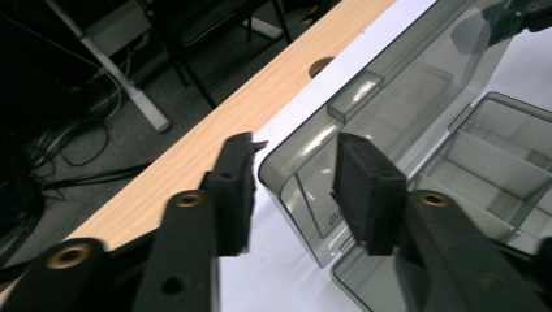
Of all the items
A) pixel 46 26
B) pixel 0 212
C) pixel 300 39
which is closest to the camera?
pixel 300 39

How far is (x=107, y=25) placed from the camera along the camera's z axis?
49.57 inches

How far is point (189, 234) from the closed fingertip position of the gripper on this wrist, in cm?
6.0

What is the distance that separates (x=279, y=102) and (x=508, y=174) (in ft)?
0.819

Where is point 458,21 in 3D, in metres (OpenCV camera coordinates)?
(0.100, -0.074, 0.153)

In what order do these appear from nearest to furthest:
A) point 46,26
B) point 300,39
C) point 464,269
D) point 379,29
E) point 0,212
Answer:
point 464,269
point 379,29
point 300,39
point 0,212
point 46,26

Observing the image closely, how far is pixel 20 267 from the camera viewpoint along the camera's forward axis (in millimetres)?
969

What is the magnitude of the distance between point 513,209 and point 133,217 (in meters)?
0.370

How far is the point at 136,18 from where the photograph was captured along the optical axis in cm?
132.1

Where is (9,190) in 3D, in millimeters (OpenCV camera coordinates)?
(-1116, 144, 1176)

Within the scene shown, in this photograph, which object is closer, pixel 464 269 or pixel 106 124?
pixel 464 269

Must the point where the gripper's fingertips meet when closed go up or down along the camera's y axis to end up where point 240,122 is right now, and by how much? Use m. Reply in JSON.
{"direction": "up", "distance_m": 0.046}

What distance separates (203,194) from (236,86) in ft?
4.487

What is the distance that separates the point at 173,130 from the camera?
1330 millimetres

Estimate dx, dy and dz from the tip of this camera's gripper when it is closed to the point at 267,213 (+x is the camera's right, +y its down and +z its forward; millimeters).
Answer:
(-18, 53, 156)

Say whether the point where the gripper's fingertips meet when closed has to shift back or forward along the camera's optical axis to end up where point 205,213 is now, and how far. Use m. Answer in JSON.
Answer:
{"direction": "back", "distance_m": 0.043}

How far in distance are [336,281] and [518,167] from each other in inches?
5.95

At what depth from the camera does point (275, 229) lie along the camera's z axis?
0.257 meters

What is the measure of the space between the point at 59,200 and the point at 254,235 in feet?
4.607

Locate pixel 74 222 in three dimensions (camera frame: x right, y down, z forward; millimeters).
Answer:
(-850, 283, 1185)

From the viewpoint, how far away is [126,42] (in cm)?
136.4

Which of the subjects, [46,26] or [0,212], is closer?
[0,212]

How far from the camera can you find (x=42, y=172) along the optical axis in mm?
1401

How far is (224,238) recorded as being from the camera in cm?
8.2

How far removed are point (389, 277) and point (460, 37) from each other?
0.170 meters

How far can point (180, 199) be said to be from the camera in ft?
0.243

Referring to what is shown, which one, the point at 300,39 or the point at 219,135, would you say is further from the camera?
the point at 300,39
